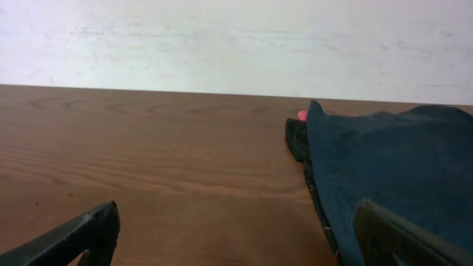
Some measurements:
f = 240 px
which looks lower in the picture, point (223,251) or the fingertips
point (223,251)
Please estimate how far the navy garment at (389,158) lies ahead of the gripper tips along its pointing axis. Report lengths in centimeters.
24.2
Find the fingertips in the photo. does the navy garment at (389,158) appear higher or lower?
higher
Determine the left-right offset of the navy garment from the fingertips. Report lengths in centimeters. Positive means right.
23.5
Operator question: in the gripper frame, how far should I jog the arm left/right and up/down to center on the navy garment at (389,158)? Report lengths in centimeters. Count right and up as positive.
[23.5, -11.6]
